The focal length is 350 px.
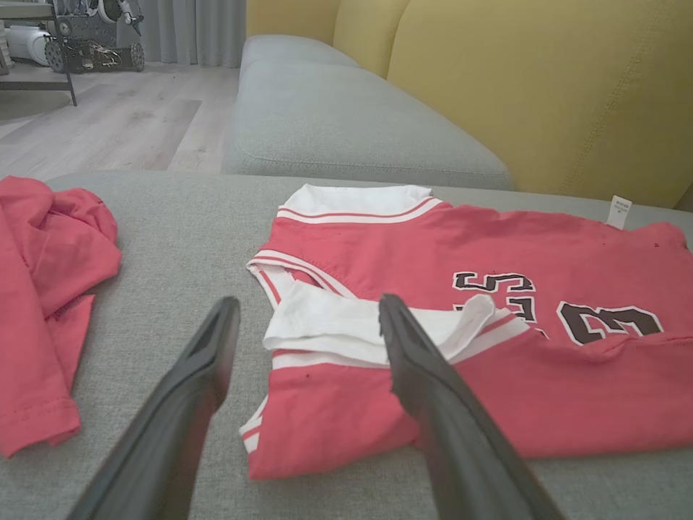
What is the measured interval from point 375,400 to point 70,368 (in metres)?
0.163

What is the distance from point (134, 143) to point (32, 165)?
0.398 metres

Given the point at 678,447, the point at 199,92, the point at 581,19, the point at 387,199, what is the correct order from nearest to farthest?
the point at 678,447 < the point at 387,199 < the point at 581,19 < the point at 199,92

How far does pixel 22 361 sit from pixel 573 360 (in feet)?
1.021

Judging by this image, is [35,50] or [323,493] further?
[35,50]

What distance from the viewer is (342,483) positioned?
162 millimetres

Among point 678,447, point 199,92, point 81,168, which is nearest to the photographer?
point 678,447

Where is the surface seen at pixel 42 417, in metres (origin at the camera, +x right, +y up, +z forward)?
(-0.139, -0.072, 0.140)

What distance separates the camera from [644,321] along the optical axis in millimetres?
278

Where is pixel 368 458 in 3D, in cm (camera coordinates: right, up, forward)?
(1.1, -10.0, 17.3)

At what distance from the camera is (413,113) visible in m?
0.881

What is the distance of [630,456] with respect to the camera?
20.0 cm

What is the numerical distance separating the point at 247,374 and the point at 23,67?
349.1 cm

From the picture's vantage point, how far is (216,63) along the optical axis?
3.205 meters

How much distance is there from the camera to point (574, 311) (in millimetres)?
273

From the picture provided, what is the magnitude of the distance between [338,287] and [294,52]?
5.779 ft

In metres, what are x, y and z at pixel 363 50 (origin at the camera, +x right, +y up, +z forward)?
(0.082, 1.057, 1.825)

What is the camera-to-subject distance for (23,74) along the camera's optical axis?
7.063ft

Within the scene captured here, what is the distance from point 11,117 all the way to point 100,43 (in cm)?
140.1

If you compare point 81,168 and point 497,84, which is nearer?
point 497,84

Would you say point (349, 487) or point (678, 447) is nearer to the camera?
point (349, 487)

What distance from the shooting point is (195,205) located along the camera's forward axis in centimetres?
33.9

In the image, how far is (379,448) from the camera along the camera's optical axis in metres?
0.161
